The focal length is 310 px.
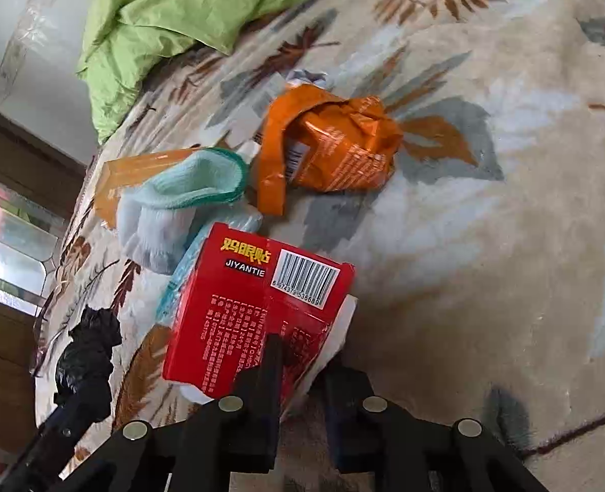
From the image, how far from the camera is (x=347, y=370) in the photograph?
0.312 feet

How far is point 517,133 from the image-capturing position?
0.115m

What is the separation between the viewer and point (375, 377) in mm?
108

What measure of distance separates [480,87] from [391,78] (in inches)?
2.47

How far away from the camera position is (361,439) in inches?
2.64

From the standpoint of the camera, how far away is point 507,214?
0.105 m

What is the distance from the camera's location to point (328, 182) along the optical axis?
14.9 cm

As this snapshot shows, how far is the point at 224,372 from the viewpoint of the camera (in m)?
0.121

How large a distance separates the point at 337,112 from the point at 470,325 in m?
0.101

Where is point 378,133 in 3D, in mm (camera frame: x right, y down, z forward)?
(30, -45, 116)

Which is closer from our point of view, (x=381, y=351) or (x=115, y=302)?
(x=381, y=351)

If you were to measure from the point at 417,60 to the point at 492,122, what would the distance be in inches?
3.20

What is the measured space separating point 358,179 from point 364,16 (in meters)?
0.229

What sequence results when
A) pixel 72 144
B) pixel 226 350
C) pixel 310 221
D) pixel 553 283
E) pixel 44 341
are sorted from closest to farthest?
pixel 553 283
pixel 226 350
pixel 310 221
pixel 44 341
pixel 72 144

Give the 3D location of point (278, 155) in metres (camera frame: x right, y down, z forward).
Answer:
(-0.011, -0.040, 0.135)

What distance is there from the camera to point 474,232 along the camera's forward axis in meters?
0.112

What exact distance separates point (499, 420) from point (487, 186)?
92 mm

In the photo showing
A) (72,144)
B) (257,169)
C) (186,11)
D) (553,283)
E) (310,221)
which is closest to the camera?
(553,283)

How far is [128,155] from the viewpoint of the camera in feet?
1.468

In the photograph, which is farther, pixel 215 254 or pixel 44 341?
pixel 44 341

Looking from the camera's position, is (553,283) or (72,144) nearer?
(553,283)

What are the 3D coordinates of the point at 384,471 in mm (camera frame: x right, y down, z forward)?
(18, 48, 52)

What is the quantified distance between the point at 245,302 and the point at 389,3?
0.306 m
